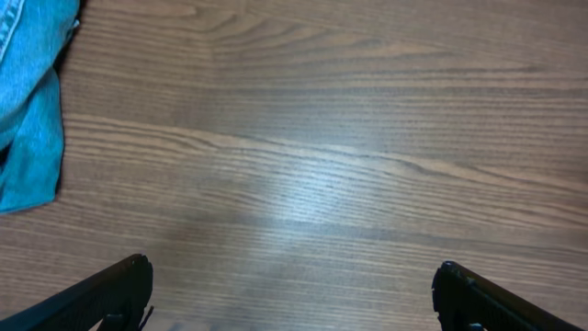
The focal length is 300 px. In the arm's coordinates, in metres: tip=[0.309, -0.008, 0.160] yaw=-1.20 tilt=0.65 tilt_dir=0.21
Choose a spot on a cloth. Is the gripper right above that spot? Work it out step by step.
Cloth: at (38, 21)
Spot straight below the gripper: (269, 240)
Error right in the image ~ -0.186 m
Error up in the image ~ 0.168 m
Image right, in the arm's axes = (cos(yaw), sin(yaw)) = (cos(-1.20), sin(-1.20)) = (0.362, -0.932)
Image up, in the arm's axes = (-sin(yaw), cos(yaw)) = (0.932, 0.362)
Move = error right * image right + error up * image up = -0.186 * (0.362, -0.932) + 0.168 * (0.932, 0.362) = (0.089, 0.234) m
Goal = tip + move = (0.309, -0.008) + (0.089, 0.234) = (0.398, 0.226) m
Distance to move = sqrt(0.089**2 + 0.234**2) = 0.250 m
Lined up (within 0.02 m)? 0.250 >= 0.02, so no
